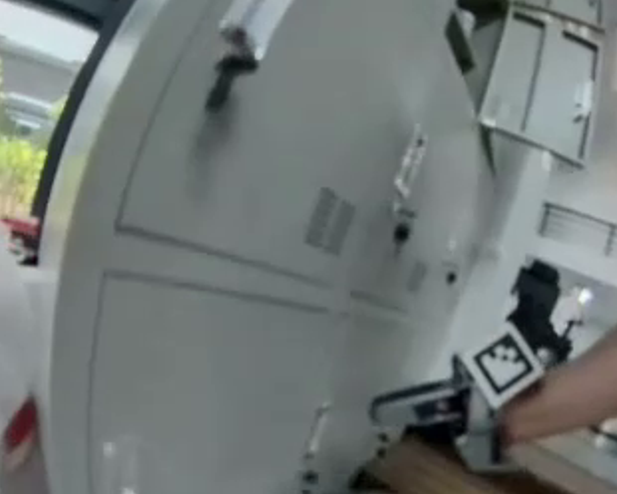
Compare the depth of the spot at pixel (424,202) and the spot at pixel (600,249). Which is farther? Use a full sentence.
Of the spot at pixel (424,202) and the spot at pixel (600,249), the more distant from the viewpoint is the spot at pixel (600,249).
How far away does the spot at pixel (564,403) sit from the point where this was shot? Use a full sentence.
The distance from the camera to the spot at pixel (564,403) comes out to 8.5 inches.
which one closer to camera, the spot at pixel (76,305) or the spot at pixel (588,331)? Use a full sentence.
Looking at the spot at pixel (76,305) and the spot at pixel (588,331), the camera sits closer to the spot at pixel (76,305).
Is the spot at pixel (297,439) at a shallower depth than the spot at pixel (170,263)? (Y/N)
N.
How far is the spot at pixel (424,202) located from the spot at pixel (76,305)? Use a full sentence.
As the crow flies, the spot at pixel (424,202) to the spot at pixel (76,305) is 19.3 inches.
